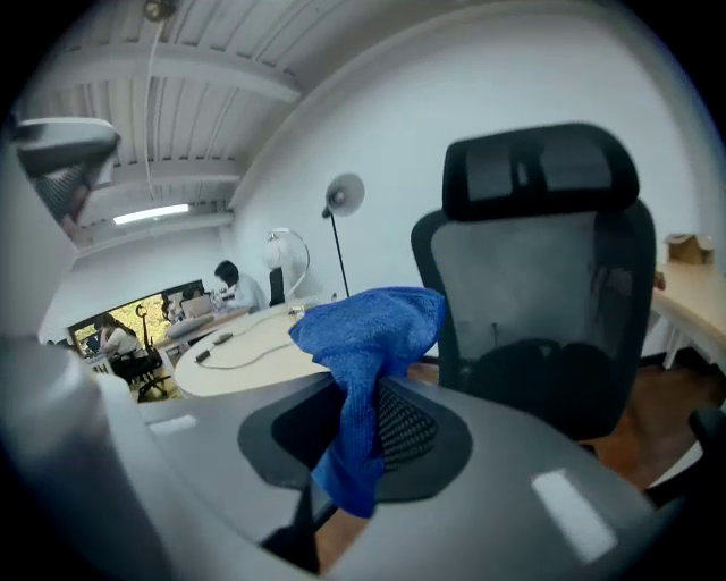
[request] What distance is the cloth located at (368, 328) from the camera at? Use a full sentence.
[reply] In camera coordinates, the cloth located at (368, 328) has a depth of 97mm.
[request] Please report the distance between the lens and point (365, 352). Use a full sentence.
[reply] The image puts point (365, 352) at a depth of 94mm.
[request] I want to know how far point (401, 336) is from the camera. Use a full sentence.
[reply] The z-distance from the camera to point (401, 336) is 99mm.
[request] Tell me how far into the scene point (313, 386) sits, measured from the camera. Use a full sentence.
[reply] Point (313, 386) appears at a camera distance of 77mm.
[request] How far off is point (379, 407) from whoever took this picture? Use a full sentence.
[reply] From the lens, point (379, 407) is about 90mm away.
[request] So how far away from us is point (338, 432) in this picture? Use a full sentence.
[reply] From the viewpoint of this photo, point (338, 432) is 86mm away.
